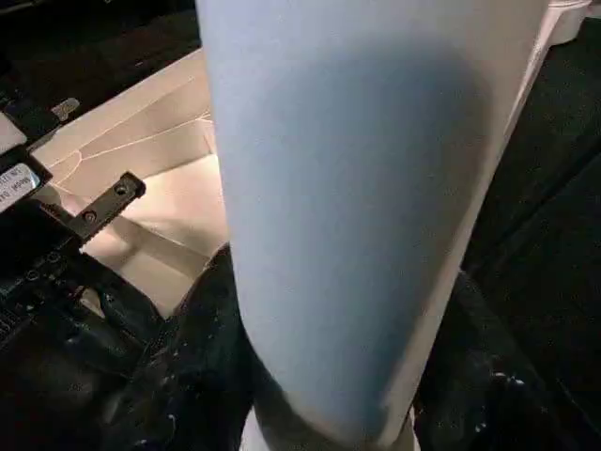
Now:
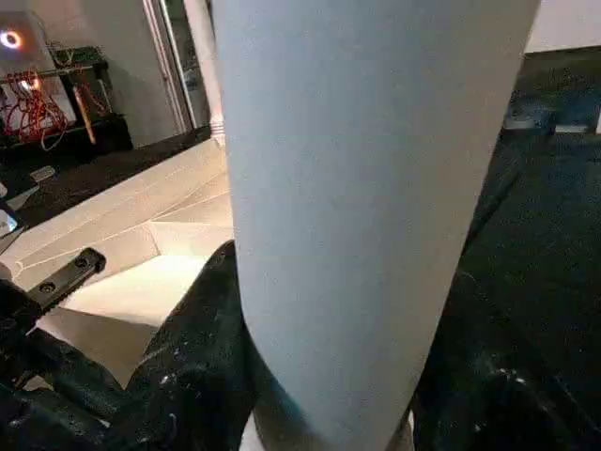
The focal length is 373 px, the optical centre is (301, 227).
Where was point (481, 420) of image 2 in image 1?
on the gripper
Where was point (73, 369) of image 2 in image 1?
[116, 295]
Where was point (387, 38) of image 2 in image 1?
out of view
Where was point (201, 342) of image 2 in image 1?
on the gripper
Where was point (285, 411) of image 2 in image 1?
on the gripper
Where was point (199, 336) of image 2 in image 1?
on the gripper
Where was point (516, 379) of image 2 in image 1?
on the gripper
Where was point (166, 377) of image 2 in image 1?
on the gripper
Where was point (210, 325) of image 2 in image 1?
on the gripper
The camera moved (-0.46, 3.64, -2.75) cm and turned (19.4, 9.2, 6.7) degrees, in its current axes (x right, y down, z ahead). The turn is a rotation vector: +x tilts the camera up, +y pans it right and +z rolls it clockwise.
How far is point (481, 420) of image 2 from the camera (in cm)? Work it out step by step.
Same point in image 1: it moves with the camera, so can't triangulate
Depth by eye ≈ 6.0 cm
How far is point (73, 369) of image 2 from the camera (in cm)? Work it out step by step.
Same point in image 1: (116, 295)
Lens distortion: small
With the camera's turn undone = (116, 295) rotated by (-19.4, -9.2, -6.7) degrees = (17, 490)
Shift in y = 490 − 369 = 121 px
Pixels from centre = 490 − 227 = 263 px
Depth = (focal length × move down − pixels from centre × move ahead) ÷ shift = (373 × 3.64 − 263 × (-2.75)) ÷ 121 = (1357.72 − (-723.25)) ÷ 121 = 2080.97 ÷ 121 = 17.2 cm
